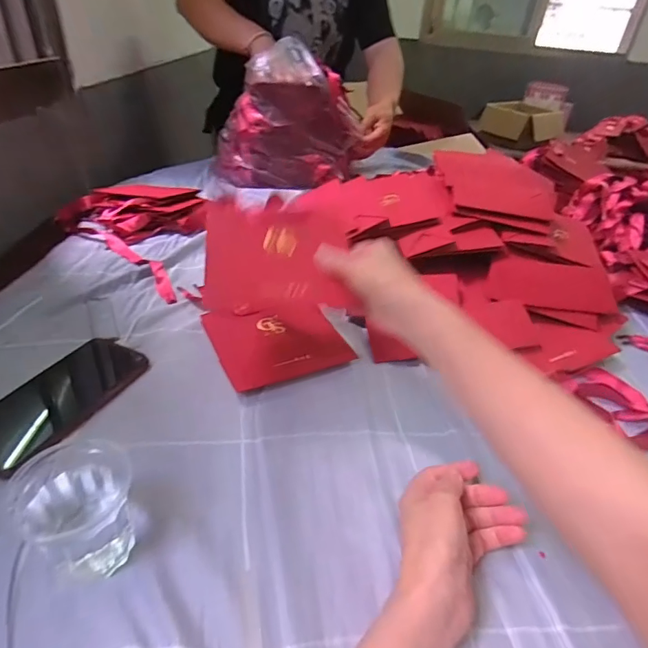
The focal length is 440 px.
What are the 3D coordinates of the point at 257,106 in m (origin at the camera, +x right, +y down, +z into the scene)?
(-0.123, -0.405, 0.819)

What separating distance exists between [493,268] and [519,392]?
363 mm

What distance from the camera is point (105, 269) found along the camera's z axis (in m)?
0.615

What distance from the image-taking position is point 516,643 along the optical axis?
0.289 m

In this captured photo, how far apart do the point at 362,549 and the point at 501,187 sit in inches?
21.85

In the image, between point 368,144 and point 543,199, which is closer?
point 543,199

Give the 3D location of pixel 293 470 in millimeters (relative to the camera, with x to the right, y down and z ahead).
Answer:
(-26, 126, 379)

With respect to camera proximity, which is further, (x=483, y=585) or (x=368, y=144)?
(x=368, y=144)

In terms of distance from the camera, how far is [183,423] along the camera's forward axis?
416 mm

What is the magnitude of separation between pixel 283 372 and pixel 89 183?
0.649 metres

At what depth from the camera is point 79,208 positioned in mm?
753

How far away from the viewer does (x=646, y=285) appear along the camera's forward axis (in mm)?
619

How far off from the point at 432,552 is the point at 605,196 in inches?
31.57

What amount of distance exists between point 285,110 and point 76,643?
32.52 inches

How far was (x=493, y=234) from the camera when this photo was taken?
61.3 cm

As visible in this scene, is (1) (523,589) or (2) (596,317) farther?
(2) (596,317)

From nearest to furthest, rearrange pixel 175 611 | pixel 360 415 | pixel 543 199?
pixel 175 611 → pixel 360 415 → pixel 543 199

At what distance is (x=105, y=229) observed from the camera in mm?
684

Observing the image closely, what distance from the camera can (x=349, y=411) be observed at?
0.446 m

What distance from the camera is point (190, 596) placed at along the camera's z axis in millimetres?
292

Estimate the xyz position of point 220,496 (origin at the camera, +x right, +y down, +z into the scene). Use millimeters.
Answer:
(-84, 140, 358)

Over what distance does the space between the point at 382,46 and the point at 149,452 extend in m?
1.092

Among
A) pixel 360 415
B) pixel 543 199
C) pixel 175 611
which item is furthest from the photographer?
pixel 543 199
